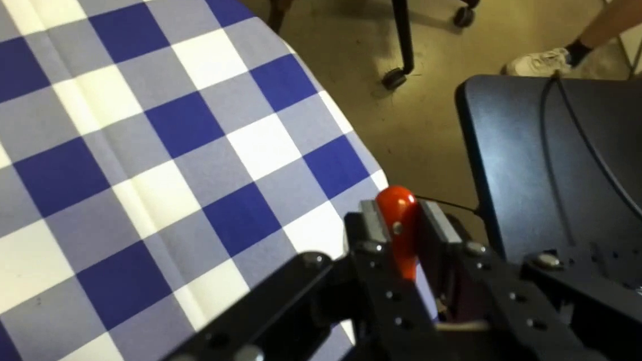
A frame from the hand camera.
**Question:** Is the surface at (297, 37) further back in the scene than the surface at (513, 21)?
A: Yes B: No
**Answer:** B

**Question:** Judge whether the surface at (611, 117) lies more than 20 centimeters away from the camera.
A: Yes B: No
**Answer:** A

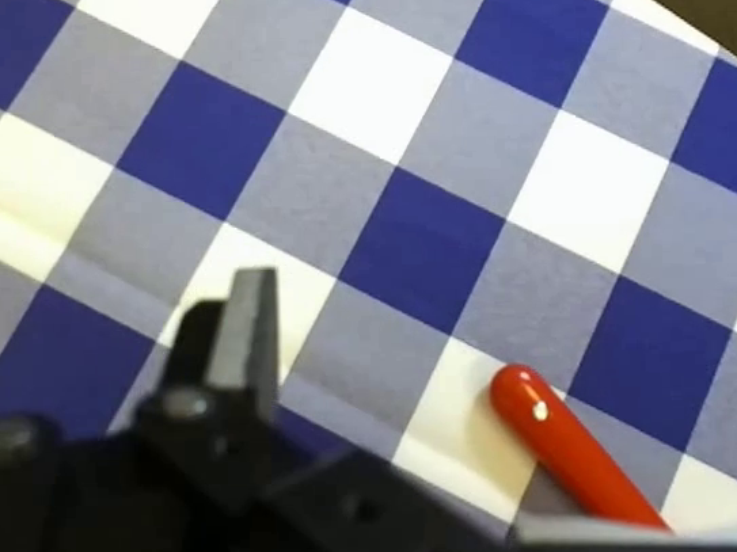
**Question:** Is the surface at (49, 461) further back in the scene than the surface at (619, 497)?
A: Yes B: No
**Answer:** B

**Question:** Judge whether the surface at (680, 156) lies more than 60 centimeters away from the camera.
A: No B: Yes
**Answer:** A

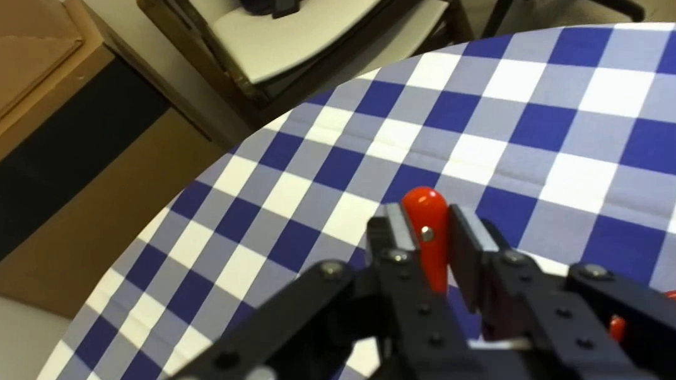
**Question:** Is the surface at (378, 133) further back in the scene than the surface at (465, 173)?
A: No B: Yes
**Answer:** B

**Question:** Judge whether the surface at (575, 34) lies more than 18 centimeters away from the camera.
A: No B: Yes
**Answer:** B

